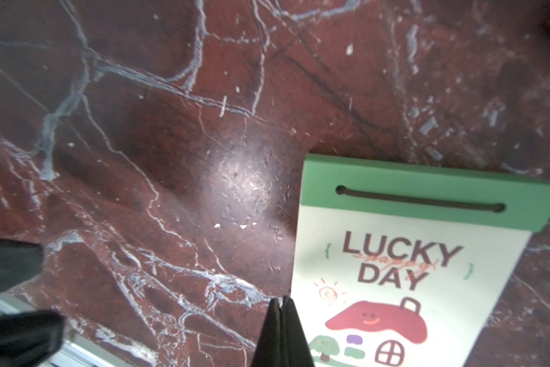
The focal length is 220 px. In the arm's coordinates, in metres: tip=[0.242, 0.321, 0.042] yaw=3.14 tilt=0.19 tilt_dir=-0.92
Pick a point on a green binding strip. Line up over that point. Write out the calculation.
Green binding strip: pixel (531, 197)
Spot straight below the gripper: (288, 258)
Error right in the image ≈ 0.091 m
Error up in the image ≈ 0.047 m
Image right, in the arm's axes = (cos(yaw), sin(yaw)) = (cos(3.14), sin(3.14)) = (-1.000, 0.002)
Image up, in the arm's axes = (-sin(yaw), cos(yaw)) = (-0.002, -1.000)
Move = error right * image right + error up * image up = 0.091 * (-1.000, 0.002) + 0.047 * (-0.002, -1.000) = (-0.091, -0.047) m
New position = tip + move = (0.242, 0.321) + (-0.091, -0.047) = (0.151, 0.274) m
Length of the move = sqrt((-0.091)^2 + (-0.047)^2) = 0.102 m
Lined up already (within 0.02 m)? 0.102 >= 0.02, so no
